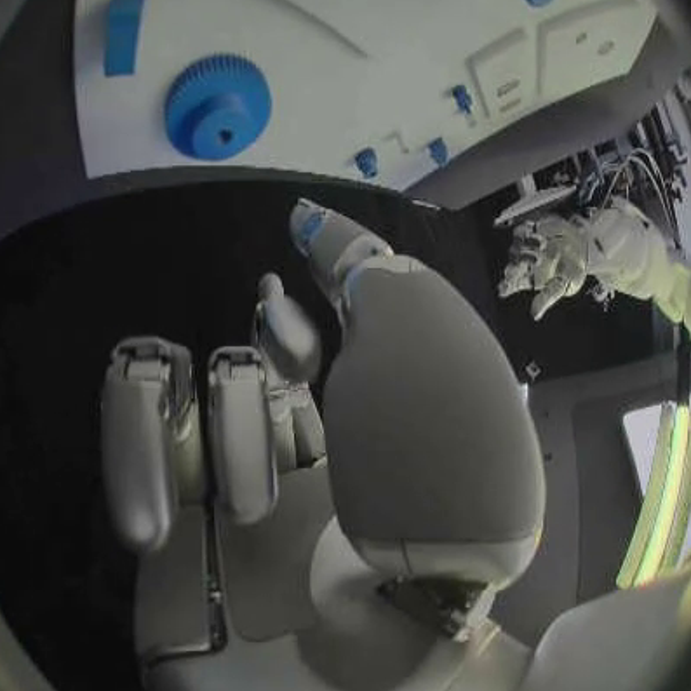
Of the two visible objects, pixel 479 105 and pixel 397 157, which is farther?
pixel 397 157

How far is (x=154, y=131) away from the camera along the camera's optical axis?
0.081 m

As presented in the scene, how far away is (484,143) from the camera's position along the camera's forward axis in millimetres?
252

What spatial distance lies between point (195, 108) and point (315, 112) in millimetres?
84

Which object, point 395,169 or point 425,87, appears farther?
point 395,169

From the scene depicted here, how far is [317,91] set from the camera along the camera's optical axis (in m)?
0.112

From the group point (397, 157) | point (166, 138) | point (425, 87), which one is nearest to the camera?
point (166, 138)

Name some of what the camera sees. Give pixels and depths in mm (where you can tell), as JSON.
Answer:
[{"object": "gear", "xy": [214, 107], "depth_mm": 79}, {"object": "small block", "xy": [122, 30]}]

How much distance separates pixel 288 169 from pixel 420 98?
5.04 inches

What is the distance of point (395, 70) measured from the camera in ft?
0.365

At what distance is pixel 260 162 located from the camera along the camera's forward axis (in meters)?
0.162

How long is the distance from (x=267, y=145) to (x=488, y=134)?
11.14 inches

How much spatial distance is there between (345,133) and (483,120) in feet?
0.568

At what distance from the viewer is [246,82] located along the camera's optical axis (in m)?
0.080

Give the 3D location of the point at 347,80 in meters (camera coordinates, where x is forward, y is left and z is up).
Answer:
(0.110, -0.003, 0.133)

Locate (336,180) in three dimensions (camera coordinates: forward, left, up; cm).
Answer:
(24.5, 0.9, 15.3)

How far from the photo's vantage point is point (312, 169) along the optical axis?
0.673ft

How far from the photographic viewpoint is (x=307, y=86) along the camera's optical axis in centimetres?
10.5
